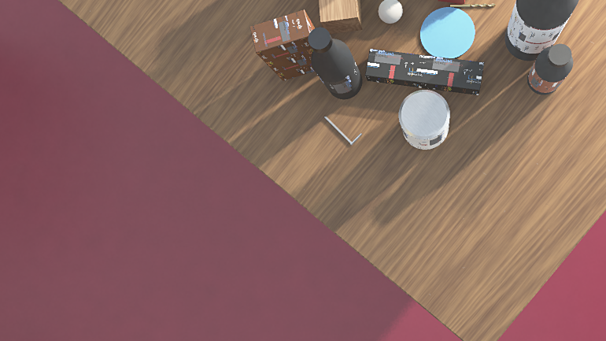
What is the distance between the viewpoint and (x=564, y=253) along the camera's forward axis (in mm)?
942

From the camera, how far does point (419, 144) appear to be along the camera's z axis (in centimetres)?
95.6

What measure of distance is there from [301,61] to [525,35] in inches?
13.37

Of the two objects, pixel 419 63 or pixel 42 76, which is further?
pixel 42 76

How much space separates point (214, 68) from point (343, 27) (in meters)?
0.24

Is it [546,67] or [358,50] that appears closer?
[546,67]

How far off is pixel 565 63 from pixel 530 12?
93 millimetres

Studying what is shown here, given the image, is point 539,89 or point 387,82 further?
point 387,82

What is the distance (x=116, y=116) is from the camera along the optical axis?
182.7cm

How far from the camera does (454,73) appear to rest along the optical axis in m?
0.97

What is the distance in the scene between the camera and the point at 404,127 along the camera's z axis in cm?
90.8

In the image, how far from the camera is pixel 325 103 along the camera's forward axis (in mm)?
1049

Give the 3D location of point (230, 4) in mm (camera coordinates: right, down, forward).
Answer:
(-128, -295, 1106)

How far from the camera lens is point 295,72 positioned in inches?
41.02

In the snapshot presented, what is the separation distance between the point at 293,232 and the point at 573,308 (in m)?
0.73

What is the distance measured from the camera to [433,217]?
0.99 metres

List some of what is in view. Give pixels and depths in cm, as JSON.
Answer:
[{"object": "ball", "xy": [390, 10], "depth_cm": 100.3}, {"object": "can", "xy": [424, 119], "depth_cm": 90.1}, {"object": "bottle", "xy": [334, 64], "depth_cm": 88.2}]

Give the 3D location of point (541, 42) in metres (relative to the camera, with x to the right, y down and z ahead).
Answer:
(0.346, -0.185, 0.895)
